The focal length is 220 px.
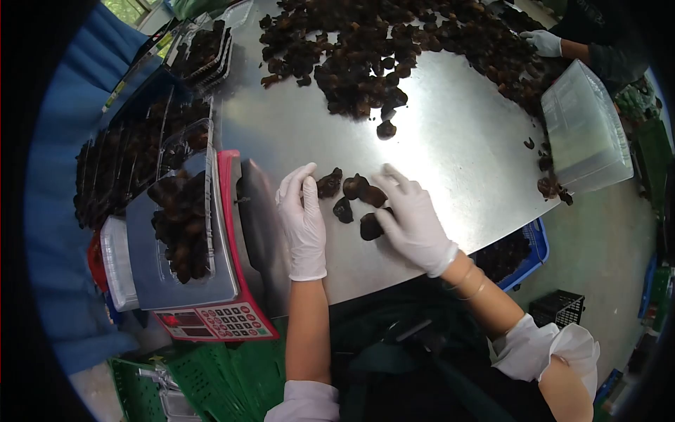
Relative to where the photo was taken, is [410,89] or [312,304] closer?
[312,304]

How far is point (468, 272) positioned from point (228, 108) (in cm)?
92.6

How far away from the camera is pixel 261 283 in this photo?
311 millimetres

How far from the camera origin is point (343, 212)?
322 millimetres

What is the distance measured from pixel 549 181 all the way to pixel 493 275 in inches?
28.17

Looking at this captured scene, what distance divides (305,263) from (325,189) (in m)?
0.113

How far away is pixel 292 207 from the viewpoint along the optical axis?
28.0cm

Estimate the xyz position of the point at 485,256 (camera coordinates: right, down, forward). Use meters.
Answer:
(0.620, 0.200, 0.867)

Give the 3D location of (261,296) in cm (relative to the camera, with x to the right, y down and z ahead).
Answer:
(-14.7, 13.2, 30.8)

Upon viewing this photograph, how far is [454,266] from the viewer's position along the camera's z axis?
9.88 inches

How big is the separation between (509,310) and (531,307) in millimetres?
1255

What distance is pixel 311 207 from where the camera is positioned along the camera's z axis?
0.904 ft

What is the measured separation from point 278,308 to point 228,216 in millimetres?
186

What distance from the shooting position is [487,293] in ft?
0.810

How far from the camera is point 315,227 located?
0.277m

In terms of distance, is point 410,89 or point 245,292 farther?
point 410,89

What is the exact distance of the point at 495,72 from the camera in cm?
33.5

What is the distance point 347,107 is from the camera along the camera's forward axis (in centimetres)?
33.8

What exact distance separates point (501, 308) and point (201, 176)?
45.1 centimetres

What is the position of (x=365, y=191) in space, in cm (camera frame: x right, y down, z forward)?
(1.9, -3.4, 31.5)
